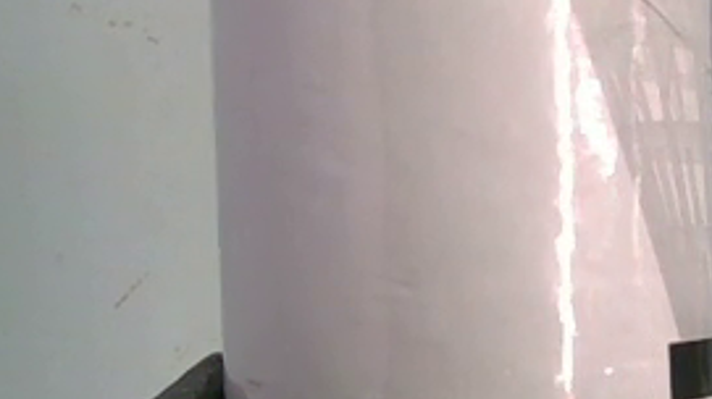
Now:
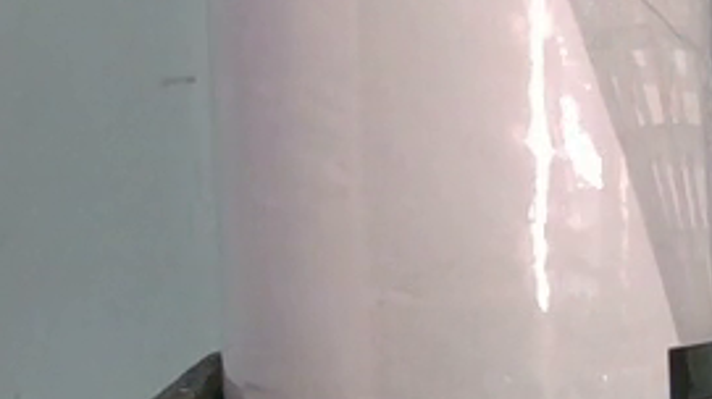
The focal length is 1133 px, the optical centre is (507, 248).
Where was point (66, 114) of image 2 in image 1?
out of view
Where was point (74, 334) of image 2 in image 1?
out of view
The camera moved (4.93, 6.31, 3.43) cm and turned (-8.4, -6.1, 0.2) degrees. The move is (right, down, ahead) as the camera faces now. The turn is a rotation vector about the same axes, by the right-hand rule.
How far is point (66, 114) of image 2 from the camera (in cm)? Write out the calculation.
Same point in image 1: out of view, so can't triangulate
Estimated depth ≈ 33.4 cm
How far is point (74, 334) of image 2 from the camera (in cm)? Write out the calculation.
Same point in image 1: out of view, so can't triangulate
Estimated depth ≈ 31.9 cm
